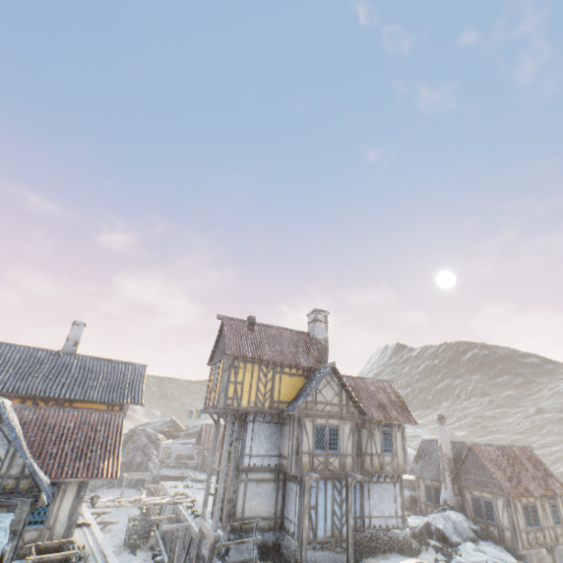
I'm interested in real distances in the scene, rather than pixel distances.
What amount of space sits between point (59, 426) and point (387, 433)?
19.4 meters

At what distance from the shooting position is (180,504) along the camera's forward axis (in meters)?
26.8

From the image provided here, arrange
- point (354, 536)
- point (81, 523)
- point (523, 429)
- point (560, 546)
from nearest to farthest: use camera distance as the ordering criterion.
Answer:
1. point (354, 536)
2. point (81, 523)
3. point (560, 546)
4. point (523, 429)

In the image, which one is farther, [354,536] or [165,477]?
[165,477]

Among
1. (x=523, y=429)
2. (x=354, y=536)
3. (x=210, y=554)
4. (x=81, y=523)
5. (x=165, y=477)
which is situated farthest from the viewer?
(x=523, y=429)

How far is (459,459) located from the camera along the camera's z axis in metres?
27.0

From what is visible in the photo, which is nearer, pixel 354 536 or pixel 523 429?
pixel 354 536

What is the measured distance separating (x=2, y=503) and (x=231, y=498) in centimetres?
1056

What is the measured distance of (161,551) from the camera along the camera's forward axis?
25.4 meters

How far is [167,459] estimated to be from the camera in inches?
1881

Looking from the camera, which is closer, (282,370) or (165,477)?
(282,370)

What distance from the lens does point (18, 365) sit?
69.1 feet

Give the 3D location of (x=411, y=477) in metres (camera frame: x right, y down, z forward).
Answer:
(13.80, 20.80, 33.15)

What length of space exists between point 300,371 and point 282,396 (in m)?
2.04

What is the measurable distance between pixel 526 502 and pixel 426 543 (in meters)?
8.26

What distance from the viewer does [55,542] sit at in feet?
47.8

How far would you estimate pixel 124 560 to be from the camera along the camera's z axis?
2434 cm

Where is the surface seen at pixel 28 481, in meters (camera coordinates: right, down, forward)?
(-8.86, 7.09, 11.68)

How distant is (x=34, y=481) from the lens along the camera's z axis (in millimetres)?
11743

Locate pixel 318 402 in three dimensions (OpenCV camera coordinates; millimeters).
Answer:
(2285, 7373, 19159)

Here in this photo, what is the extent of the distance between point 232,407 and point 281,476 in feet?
17.0

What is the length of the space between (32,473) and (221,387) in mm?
9195

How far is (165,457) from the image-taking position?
47.8m
